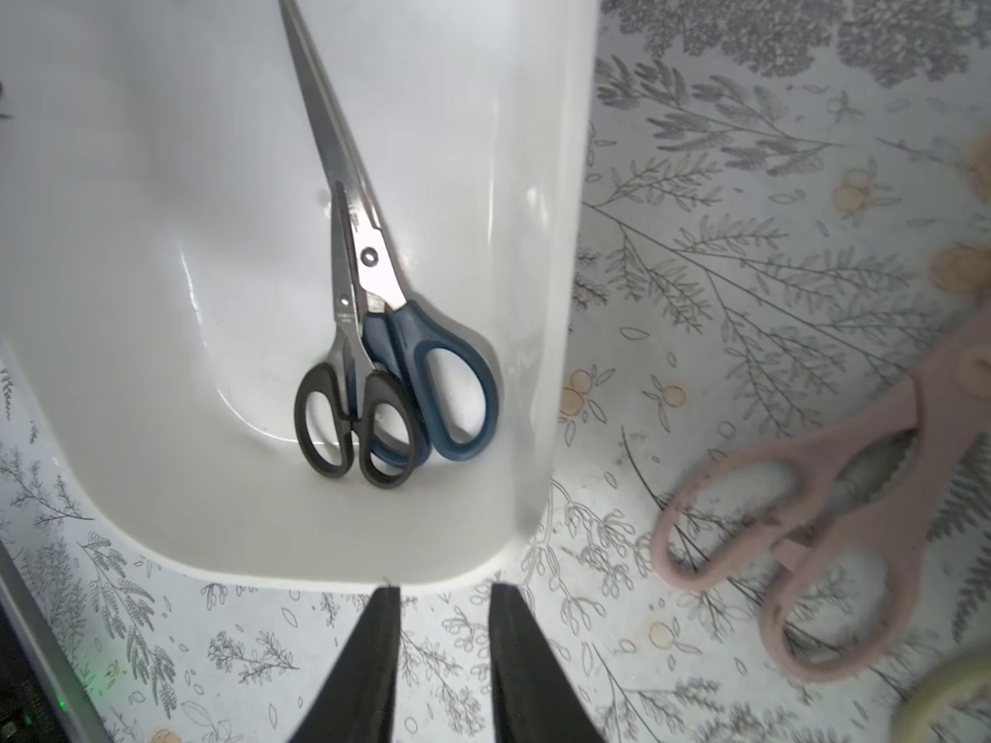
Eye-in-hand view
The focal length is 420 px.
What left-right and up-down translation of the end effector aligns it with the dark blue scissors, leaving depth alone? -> To line the gripper up with the dark blue scissors, it should move 20 mm to the left and 25 mm up.
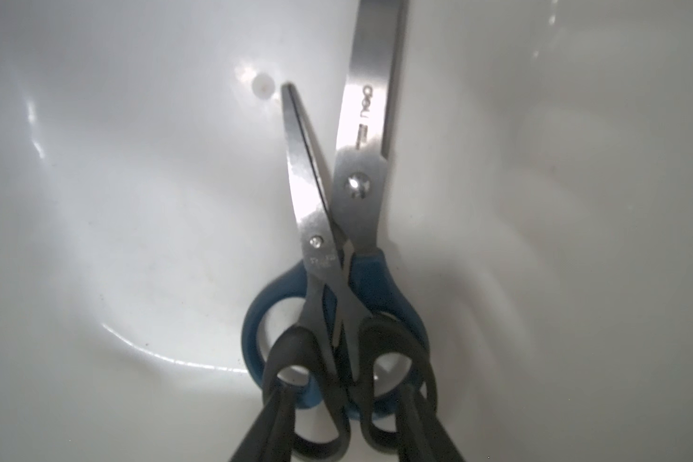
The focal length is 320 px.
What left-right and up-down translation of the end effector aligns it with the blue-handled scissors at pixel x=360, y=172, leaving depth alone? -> To line the gripper up with the blue-handled scissors at pixel x=360, y=172, it should move 4 mm to the right and 60 mm up.
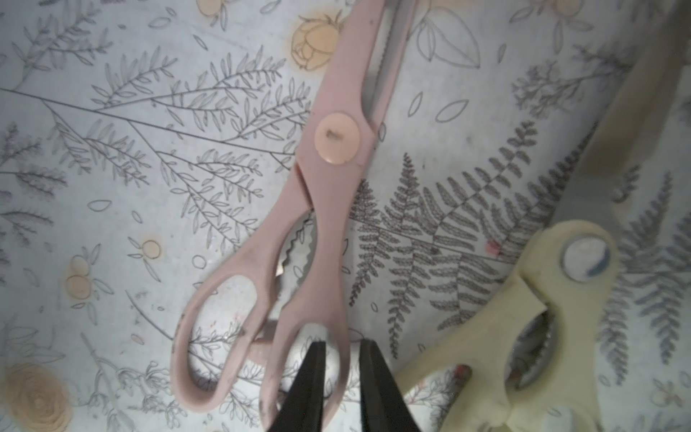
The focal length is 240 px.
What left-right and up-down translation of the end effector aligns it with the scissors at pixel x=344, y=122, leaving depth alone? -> To line the gripper up with the scissors at pixel x=344, y=122, it should move 0 mm to the right and 77 mm up.
